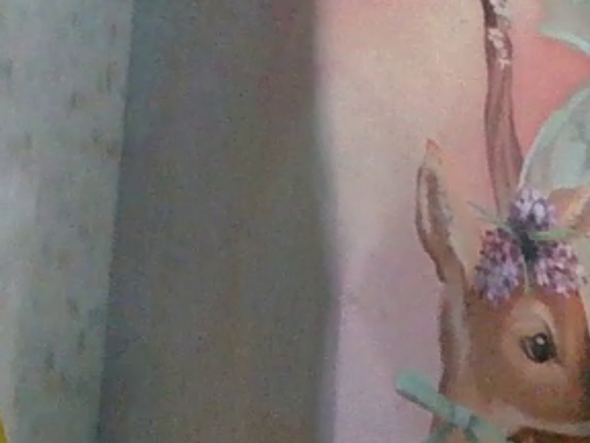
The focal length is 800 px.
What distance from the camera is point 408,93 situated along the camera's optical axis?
91 millimetres

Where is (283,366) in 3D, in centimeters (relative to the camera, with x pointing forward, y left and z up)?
(8.8, 0.1, -1.6)

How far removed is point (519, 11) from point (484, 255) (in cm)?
3.4

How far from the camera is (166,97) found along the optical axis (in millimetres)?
138

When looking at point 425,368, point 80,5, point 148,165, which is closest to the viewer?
point 425,368

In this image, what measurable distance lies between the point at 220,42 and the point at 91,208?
5.5cm

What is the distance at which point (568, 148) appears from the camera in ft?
0.329

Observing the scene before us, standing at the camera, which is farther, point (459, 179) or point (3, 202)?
point (3, 202)

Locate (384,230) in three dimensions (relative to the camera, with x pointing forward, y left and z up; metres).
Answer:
(0.086, -0.010, -0.001)

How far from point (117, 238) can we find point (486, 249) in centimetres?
8.5

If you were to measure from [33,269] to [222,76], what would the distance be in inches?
2.37

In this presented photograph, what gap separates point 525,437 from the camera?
8.9 cm

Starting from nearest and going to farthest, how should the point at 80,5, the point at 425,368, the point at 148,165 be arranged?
the point at 425,368
the point at 148,165
the point at 80,5

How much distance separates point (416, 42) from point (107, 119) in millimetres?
87

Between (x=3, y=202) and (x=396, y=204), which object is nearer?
(x=396, y=204)

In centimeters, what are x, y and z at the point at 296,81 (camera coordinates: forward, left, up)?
(9.2, 0.0, 1.6)

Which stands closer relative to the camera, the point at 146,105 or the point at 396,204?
the point at 396,204

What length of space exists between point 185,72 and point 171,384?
49 millimetres

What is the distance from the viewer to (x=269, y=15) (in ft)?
0.331

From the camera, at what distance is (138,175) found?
0.485 ft

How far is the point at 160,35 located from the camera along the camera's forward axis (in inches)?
5.72

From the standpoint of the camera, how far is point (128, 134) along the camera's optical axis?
15.8 centimetres

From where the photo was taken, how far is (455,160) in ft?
0.301
